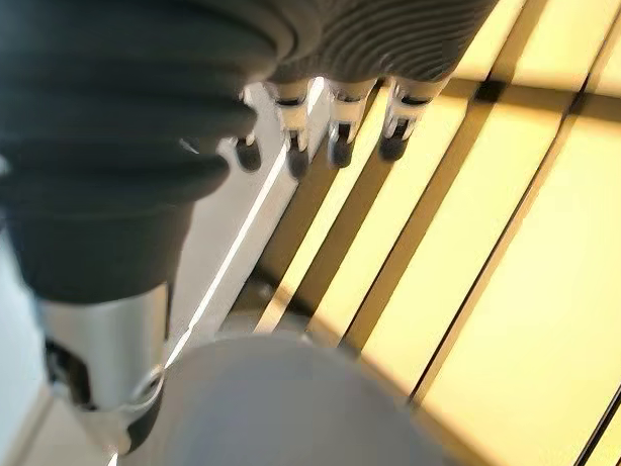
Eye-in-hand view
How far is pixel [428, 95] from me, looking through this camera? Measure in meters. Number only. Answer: 0.123
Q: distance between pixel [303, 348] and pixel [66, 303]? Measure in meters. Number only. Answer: 0.122
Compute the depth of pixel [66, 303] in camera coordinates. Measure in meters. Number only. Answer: 0.061
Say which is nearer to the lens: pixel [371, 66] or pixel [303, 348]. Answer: pixel [371, 66]
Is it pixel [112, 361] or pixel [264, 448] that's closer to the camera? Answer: pixel [112, 361]
